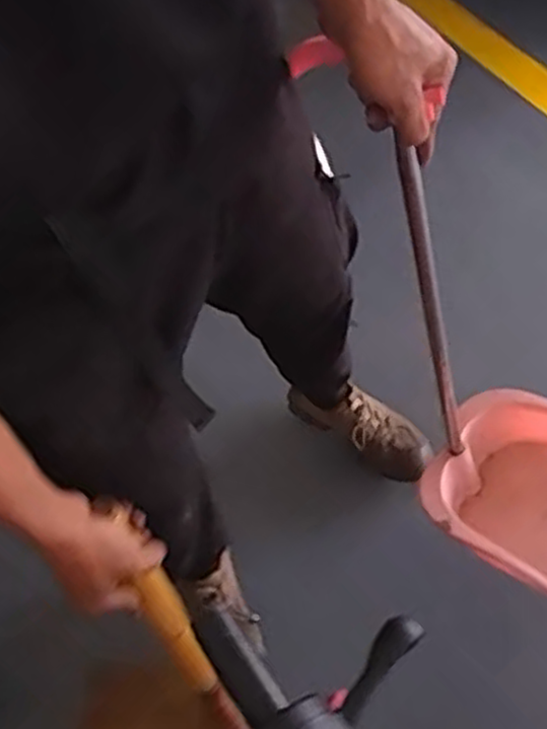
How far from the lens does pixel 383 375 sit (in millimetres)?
1705

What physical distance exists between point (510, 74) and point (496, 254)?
486 mm

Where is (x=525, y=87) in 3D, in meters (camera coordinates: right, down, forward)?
(0.593, -0.650, 1.828)

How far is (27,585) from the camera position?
4.197 ft

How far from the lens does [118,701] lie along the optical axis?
45.41 inches

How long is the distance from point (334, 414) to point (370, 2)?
2.753 ft

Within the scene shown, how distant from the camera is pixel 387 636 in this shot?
2.057 ft

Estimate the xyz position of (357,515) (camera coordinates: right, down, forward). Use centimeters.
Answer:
(14.9, 26.7, 134.2)

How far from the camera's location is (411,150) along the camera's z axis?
0.665 meters

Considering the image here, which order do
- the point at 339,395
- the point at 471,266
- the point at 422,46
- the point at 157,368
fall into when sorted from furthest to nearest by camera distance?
the point at 471,266 > the point at 339,395 > the point at 157,368 > the point at 422,46

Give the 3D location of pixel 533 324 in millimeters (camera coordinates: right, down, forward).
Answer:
(562, -85, 1650)

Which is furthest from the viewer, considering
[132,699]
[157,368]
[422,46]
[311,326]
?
[132,699]

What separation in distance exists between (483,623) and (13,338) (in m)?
0.983

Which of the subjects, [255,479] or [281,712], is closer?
[281,712]

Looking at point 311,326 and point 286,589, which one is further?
point 286,589

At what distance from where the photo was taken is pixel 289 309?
893 mm

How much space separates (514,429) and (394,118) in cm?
63.0

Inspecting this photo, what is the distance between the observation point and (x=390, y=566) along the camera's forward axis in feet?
4.277

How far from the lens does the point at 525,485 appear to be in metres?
1.110

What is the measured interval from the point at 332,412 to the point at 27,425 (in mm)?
755

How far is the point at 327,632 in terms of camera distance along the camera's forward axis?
4.070ft

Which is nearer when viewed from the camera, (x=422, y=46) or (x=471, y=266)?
(x=422, y=46)

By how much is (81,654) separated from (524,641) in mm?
723
